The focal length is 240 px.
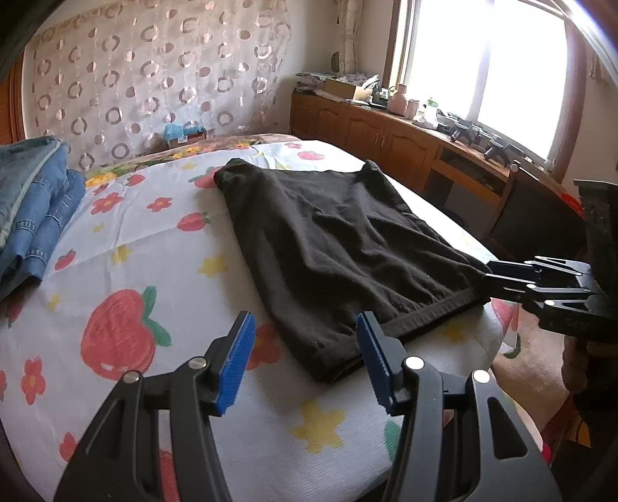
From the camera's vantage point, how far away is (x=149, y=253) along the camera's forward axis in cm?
18.3

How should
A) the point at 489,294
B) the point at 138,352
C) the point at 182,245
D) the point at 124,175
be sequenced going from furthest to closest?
the point at 124,175
the point at 182,245
the point at 489,294
the point at 138,352

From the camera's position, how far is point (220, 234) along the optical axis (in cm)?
21.2

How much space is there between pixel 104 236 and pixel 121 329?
136 mm

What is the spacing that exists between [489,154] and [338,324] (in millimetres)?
1308

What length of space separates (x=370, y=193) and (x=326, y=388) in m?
0.239

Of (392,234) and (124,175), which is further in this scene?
(124,175)

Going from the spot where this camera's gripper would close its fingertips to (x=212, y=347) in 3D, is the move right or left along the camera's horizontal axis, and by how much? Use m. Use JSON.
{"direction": "left", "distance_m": 0.039}

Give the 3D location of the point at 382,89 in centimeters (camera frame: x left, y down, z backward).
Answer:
(-59.3, -132.4, -146.1)

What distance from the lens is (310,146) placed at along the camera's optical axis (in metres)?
0.437

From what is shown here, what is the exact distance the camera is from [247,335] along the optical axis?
0.342 feet

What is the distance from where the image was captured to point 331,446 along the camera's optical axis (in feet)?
0.313

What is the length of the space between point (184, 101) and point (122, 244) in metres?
1.908

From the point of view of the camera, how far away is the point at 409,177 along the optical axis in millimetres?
1258

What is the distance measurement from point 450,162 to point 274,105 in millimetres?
1573

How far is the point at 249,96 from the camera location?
5.374 feet

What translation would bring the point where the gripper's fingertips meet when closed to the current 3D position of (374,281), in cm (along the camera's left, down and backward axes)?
(-5.1, -1.6, -4.3)

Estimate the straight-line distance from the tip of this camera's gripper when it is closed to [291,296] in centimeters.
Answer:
2.9

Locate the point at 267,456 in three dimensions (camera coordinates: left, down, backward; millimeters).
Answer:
(20, 102, -88)

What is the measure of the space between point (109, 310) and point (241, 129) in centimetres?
206.6

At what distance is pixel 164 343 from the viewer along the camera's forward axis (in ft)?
0.419

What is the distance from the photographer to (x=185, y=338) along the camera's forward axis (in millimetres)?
134

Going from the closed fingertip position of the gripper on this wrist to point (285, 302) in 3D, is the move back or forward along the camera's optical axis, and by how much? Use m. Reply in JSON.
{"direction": "forward", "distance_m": 0.023}

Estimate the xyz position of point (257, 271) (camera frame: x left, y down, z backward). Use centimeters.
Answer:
(3.6, 1.1, -17.1)

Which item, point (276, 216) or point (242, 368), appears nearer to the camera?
point (242, 368)

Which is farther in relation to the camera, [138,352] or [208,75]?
[208,75]

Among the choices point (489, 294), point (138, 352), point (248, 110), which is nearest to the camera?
point (138, 352)
